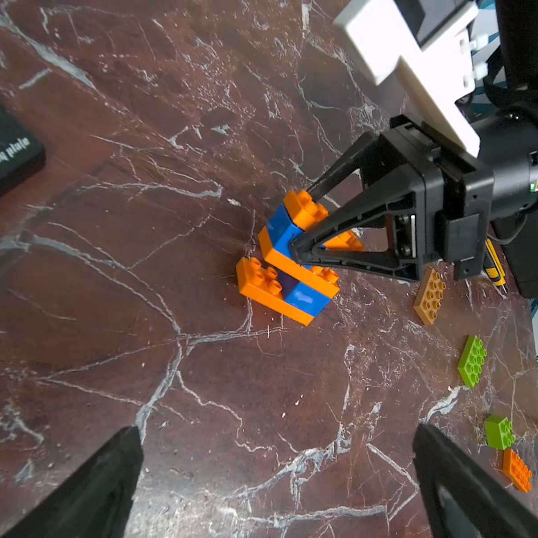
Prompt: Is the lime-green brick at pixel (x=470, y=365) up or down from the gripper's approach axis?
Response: down

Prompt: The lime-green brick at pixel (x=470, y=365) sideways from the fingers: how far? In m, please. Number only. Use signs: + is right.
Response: +0.262

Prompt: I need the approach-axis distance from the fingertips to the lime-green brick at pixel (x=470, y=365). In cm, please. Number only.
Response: 24.3

